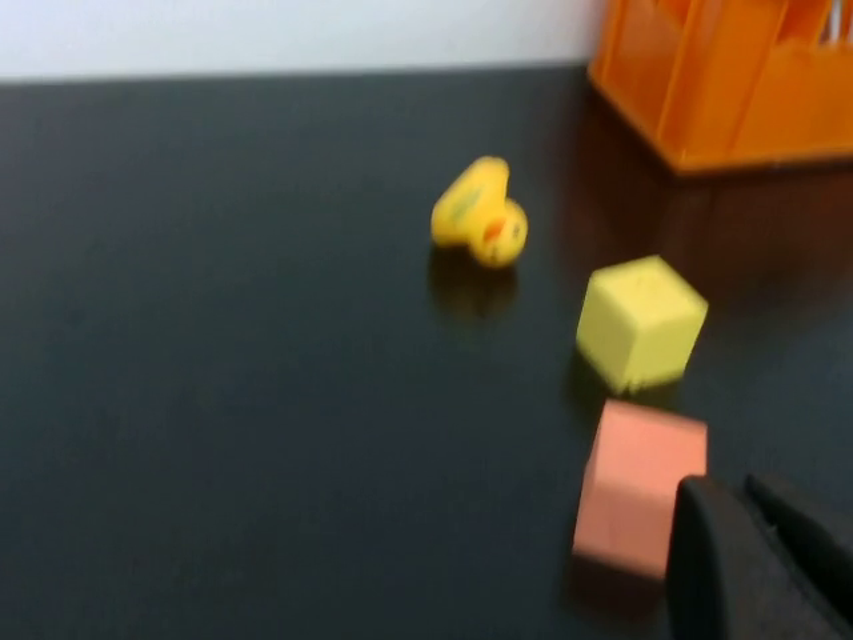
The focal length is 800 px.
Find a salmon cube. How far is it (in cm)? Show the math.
Position in the image: (639, 492)
Endpoints: (616, 568), (663, 412)
Apparent span = √((663 - 616)² + (568 - 412)²) = 163 px
Real span ≈ 5.8 cm
Distance = focal length × real span / apparent span = 800 × 5.8 / 163 = 28.5 cm
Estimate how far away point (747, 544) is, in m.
0.089
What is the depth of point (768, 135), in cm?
49.4
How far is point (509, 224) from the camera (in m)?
0.404
